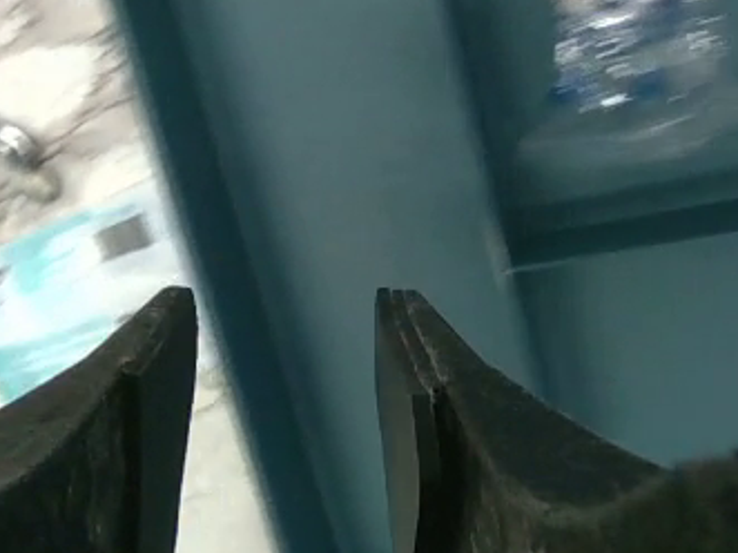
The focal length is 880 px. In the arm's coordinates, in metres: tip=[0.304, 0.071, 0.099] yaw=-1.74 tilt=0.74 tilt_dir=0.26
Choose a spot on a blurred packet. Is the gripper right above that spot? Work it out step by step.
Blurred packet: pixel (43, 290)
Going straight down, the gripper lands at: (409, 197)
Offset right in the image ~ -0.116 m
Offset up in the image ~ -0.039 m
Image right, in the arm's axes = (cos(yaw), sin(yaw)) = (cos(-1.74), sin(-1.74)) = (-0.168, -0.986)
Image up, in the arm's axes = (-sin(yaw), cos(yaw)) = (0.986, -0.168)
Move = offset right * image right + offset up * image up = -0.116 * (-0.168, -0.986) + (-0.039) * (0.986, -0.168) = (-0.019, 0.121) m
Goal = tip + move = (0.304, 0.071) + (-0.019, 0.121) = (0.285, 0.192) m
Length of the move = sqrt((-0.019)**2 + 0.121**2) = 0.122 m
Lined up (within 0.02 m)? 0.122 >= 0.02, so no
